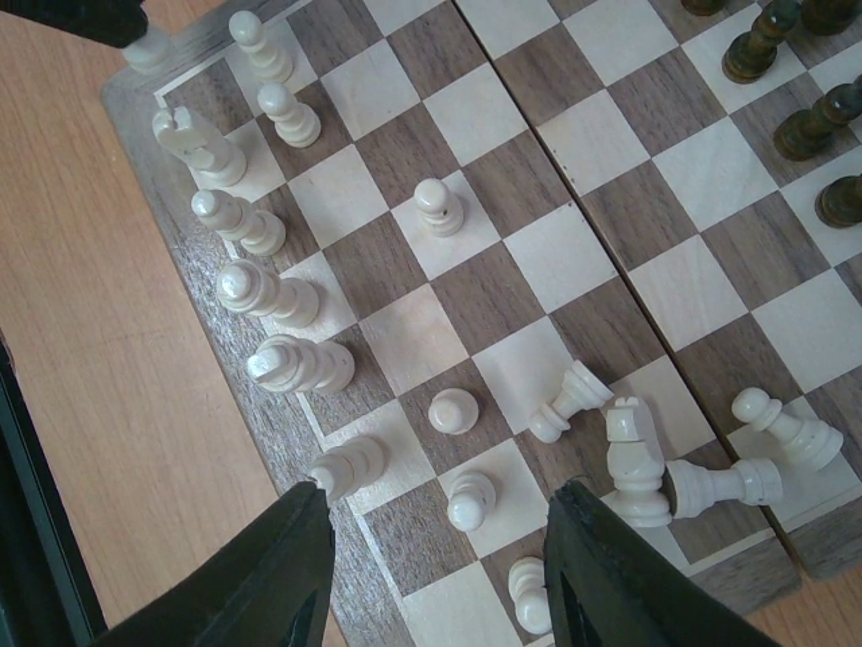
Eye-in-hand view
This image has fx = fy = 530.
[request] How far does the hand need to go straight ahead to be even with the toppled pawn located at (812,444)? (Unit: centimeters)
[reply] 5.4
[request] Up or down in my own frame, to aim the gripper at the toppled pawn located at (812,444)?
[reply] down
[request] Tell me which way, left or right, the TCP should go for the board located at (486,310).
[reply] right
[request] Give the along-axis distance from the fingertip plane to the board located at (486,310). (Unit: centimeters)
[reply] 9.7
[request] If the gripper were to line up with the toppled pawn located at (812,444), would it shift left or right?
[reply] right
